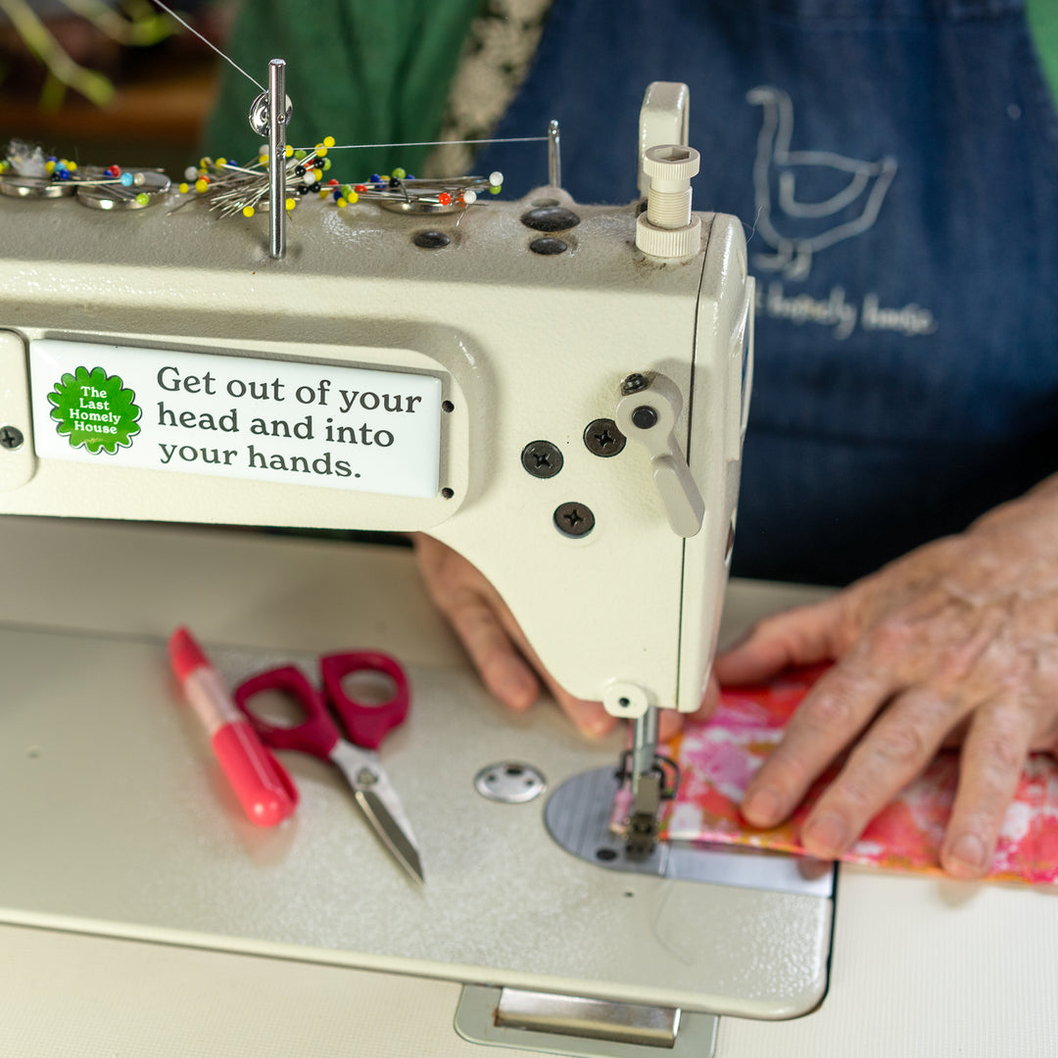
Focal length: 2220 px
Can you tell whether the small embroidery scissors at (357, 731) is broader than 100 mm? Answer yes or no.
no
Can you tell whether the pink fabric marker pen is broader than 30 mm? Answer yes or no.
no
I'd like the real length of the metal lever on machine, please.
about 55 mm
